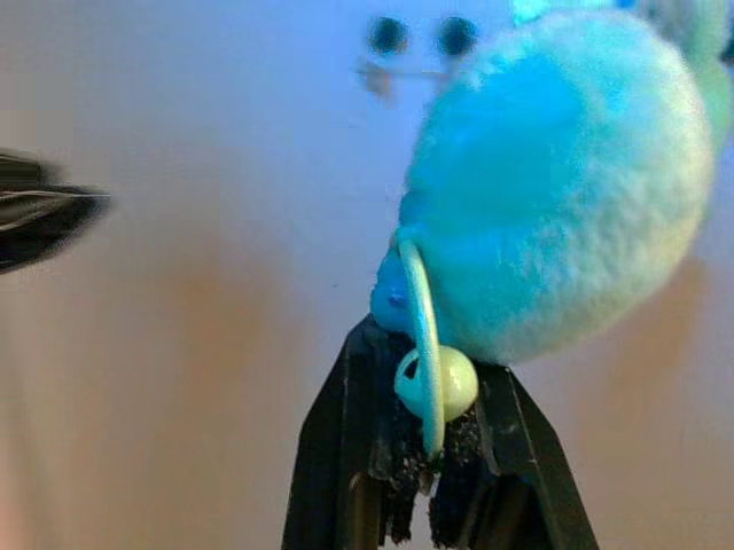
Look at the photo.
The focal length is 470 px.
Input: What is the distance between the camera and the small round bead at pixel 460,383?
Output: Approximately 7.1 cm.
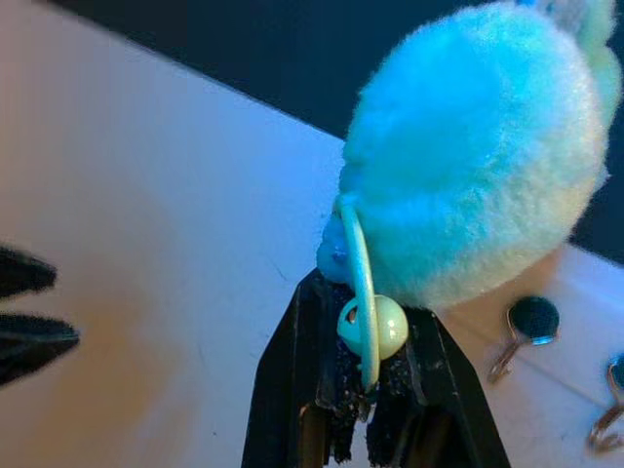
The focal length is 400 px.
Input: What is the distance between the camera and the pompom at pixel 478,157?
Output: Approximately 7.3 cm.
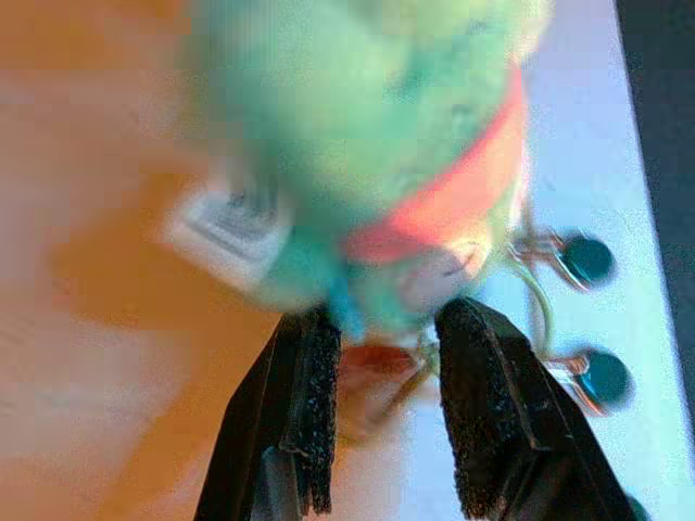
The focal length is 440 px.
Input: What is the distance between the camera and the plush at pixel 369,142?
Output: Approximately 6.8 cm.
